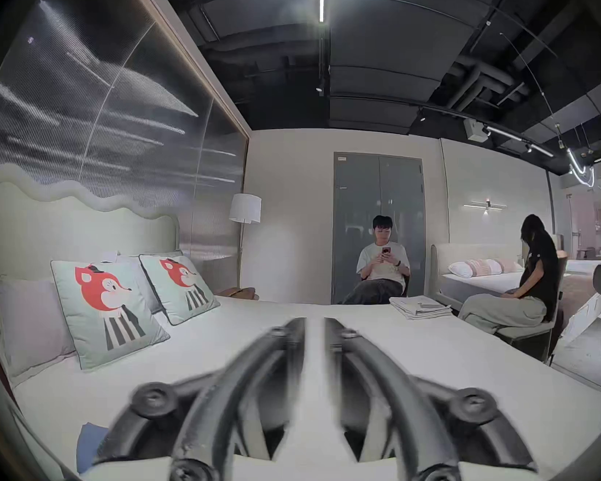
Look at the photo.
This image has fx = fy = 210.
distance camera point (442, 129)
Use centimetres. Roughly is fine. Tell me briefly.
The camera sees point (442, 129) at a depth of 273 cm.
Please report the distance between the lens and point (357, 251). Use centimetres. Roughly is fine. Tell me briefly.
Looking through the camera, point (357, 251) is about 287 cm away.
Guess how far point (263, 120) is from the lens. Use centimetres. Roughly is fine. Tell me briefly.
The z-distance from the camera to point (263, 120) is 311 cm.
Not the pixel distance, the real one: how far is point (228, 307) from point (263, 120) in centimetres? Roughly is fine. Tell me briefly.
Taking depth into account, point (228, 307) and point (263, 120) are 310 cm apart.
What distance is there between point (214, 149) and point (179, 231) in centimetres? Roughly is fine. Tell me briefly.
The actual distance between point (214, 149) and point (179, 231) is close to 114 cm.
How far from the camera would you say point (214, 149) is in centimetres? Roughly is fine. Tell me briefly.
The range from the camera to point (214, 149) is 216 cm.
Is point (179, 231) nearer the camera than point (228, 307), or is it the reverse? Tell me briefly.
Of point (179, 231) and point (228, 307), nearest the camera position is point (228, 307).
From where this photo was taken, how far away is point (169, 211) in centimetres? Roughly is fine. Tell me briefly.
The camera sees point (169, 211) at a depth of 150 cm.
